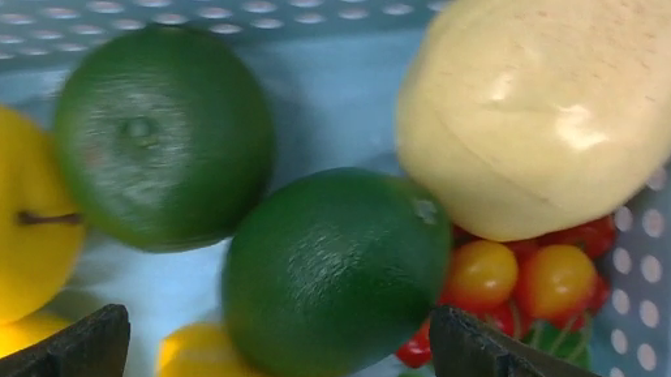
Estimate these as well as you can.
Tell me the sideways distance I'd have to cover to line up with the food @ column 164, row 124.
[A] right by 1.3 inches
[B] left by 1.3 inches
B
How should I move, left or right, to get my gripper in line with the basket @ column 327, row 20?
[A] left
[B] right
B
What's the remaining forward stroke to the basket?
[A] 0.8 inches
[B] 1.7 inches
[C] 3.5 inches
C
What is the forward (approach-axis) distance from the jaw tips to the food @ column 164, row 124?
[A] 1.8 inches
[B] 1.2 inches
A
